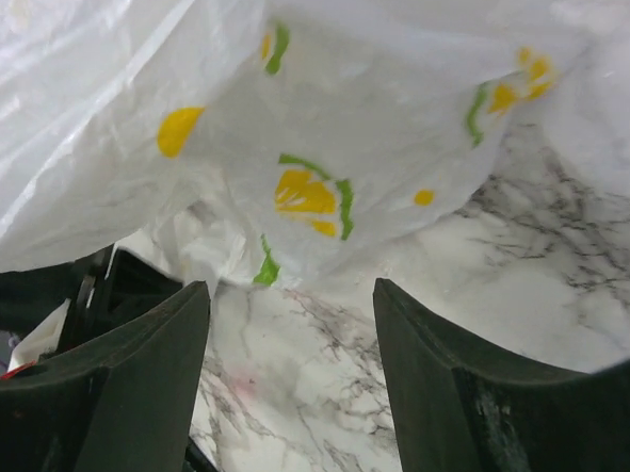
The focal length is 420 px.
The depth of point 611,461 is 38 mm.
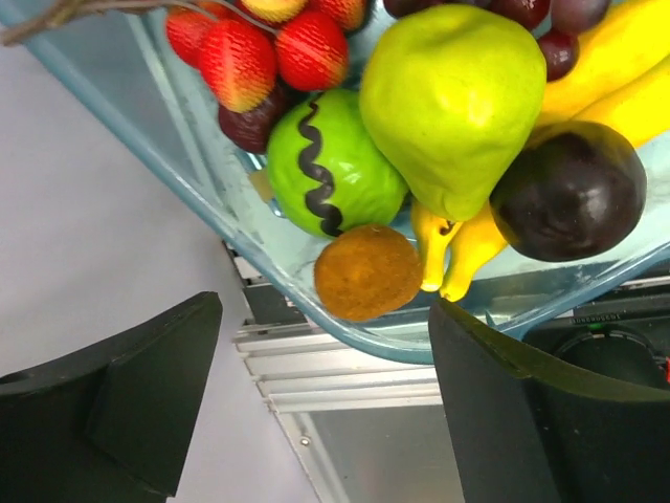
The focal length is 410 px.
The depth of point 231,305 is 376 mm.
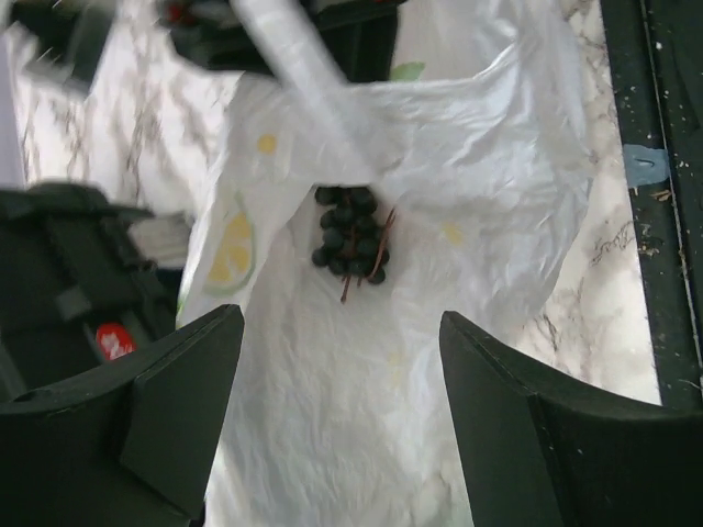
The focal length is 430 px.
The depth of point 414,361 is 389 mm.
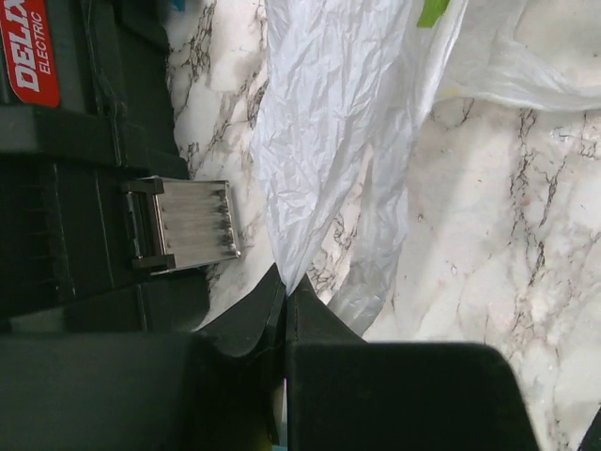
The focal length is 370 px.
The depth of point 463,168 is 256 mm.
